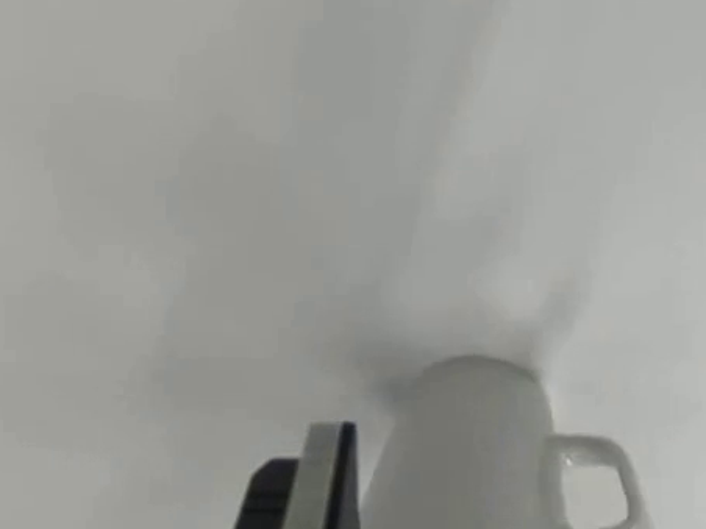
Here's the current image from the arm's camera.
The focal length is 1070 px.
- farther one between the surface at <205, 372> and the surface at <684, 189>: The surface at <205, 372>.
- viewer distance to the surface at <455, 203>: 37.8 cm.
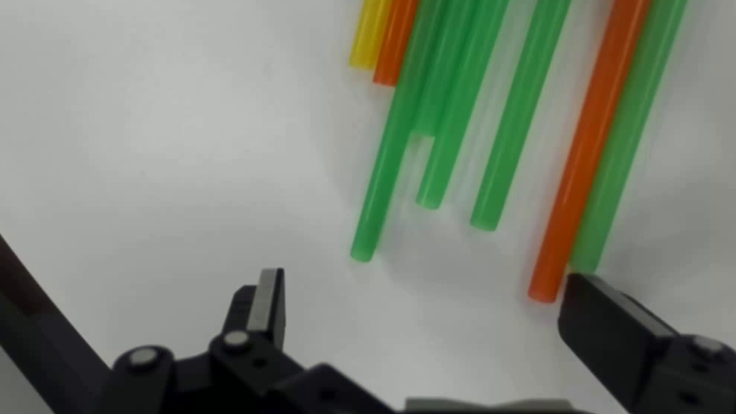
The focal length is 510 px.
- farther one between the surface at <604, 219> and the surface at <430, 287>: The surface at <430, 287>.
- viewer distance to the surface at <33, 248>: 23.1 cm.
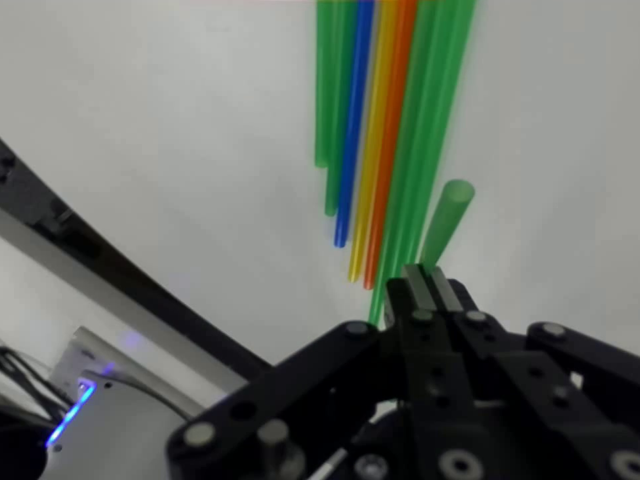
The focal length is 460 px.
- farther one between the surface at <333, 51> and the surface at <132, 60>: The surface at <132, 60>.
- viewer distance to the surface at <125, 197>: 36.8 cm.
